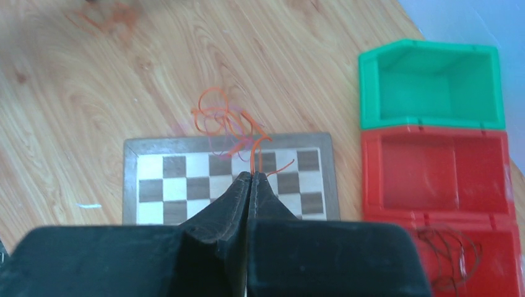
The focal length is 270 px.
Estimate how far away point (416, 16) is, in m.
0.448
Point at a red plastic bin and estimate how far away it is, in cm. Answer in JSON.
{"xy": [436, 169], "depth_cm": 41.6}
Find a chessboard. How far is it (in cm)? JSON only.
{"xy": [179, 176], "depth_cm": 35.4}
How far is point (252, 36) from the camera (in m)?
0.423
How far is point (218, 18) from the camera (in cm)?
42.2
